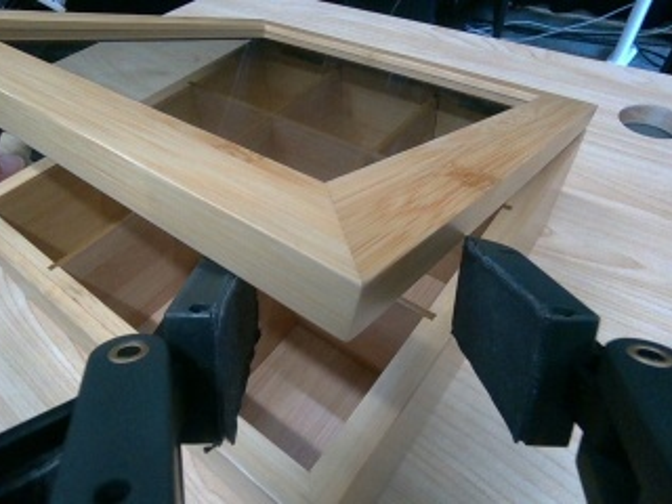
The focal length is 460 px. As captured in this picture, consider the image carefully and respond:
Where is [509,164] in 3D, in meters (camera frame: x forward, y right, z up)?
(0.151, 0.056, 0.028)

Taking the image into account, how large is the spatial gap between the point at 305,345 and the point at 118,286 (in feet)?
0.324

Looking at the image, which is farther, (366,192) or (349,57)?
(349,57)

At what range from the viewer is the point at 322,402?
0.715 feet

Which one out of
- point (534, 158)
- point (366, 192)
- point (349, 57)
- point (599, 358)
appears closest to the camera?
point (599, 358)

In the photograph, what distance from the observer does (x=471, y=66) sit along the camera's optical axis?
0.448 metres

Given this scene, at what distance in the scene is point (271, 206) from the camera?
0.086 m

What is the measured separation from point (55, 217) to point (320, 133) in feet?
0.518

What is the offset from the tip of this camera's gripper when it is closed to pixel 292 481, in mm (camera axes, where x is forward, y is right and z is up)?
(14, -15, -58)

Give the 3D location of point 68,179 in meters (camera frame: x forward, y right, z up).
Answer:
(0.248, -0.151, 0.041)

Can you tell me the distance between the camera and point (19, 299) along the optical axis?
10.61 inches

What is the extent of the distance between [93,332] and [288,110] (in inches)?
6.61

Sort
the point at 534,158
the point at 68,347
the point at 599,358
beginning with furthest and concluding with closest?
the point at 68,347 → the point at 534,158 → the point at 599,358

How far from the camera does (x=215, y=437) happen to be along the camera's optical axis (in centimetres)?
7.3

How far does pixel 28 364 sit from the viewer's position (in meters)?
0.239

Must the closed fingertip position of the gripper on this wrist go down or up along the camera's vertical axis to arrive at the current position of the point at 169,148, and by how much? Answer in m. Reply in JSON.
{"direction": "up", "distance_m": 0.030}

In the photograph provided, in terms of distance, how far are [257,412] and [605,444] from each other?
17.2cm

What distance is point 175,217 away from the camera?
93mm

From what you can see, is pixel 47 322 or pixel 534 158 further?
pixel 47 322

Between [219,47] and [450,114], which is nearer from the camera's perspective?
[450,114]

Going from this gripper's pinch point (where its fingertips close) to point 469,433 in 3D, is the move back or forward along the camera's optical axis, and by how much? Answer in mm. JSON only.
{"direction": "forward", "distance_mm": 99}

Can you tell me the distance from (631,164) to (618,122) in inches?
2.24

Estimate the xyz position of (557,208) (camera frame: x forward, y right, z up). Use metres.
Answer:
(0.308, 0.146, 0.028)

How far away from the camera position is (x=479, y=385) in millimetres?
226

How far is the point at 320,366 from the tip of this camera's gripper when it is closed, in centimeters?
12.9

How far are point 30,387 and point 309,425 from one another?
0.491ft

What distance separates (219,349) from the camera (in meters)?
0.071
